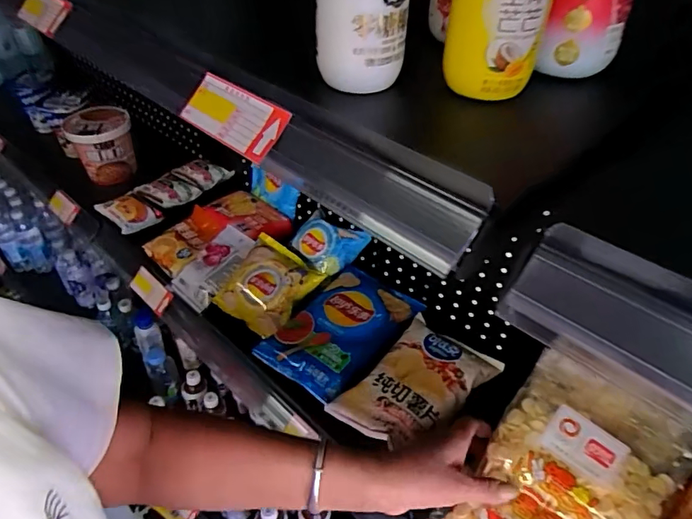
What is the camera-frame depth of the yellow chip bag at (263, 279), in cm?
69.7
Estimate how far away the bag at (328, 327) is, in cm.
65.4
